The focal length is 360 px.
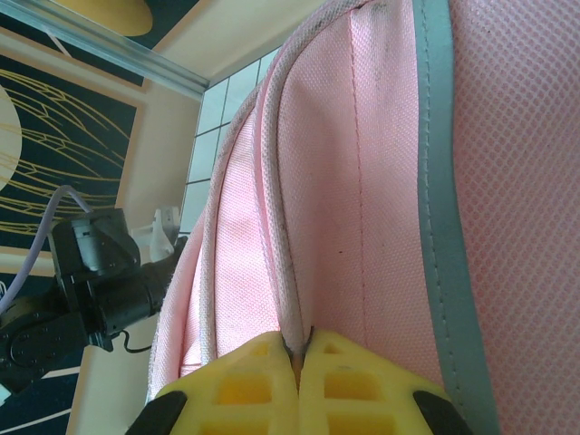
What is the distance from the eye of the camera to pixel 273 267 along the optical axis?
0.089m

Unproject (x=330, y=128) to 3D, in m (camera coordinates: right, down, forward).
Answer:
(0.013, -0.029, 0.112)

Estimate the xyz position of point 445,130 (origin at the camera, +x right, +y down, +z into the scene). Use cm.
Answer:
(4.2, -2.4, 9.5)

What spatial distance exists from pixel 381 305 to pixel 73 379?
72.9 centimetres

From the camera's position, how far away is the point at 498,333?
87 millimetres

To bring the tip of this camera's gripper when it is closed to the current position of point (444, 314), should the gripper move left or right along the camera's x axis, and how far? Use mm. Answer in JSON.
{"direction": "right", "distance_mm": 35}

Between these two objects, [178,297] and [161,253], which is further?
[161,253]

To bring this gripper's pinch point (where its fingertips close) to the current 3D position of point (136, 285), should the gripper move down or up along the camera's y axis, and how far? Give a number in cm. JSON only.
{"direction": "down", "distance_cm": 3.2}

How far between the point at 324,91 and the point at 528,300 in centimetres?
8.0

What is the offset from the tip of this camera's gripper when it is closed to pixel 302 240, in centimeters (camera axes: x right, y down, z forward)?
(0.1, -2.9, 0.3)

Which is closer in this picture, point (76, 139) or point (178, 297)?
point (178, 297)

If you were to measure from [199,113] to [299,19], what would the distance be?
302mm

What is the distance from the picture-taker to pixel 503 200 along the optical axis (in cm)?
9.3

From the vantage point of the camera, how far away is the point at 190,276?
0.132m

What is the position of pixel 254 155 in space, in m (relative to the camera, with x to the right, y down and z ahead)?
(-0.010, -0.019, 0.101)

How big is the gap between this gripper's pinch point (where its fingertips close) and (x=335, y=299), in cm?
1.9

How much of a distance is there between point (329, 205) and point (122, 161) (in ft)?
2.259

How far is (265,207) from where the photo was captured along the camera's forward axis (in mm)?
96

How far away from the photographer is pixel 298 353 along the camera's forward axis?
78 mm

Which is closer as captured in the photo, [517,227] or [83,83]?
[517,227]

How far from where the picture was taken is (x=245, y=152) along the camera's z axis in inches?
4.83

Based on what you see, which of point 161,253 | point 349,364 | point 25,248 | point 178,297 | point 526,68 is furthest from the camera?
point 25,248

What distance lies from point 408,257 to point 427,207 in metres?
0.014

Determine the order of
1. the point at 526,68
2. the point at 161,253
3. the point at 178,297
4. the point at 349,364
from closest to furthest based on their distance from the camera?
1. the point at 349,364
2. the point at 526,68
3. the point at 178,297
4. the point at 161,253

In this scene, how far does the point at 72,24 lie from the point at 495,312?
0.776 metres

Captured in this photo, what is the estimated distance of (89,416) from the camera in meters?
0.655

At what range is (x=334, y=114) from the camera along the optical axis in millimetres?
113
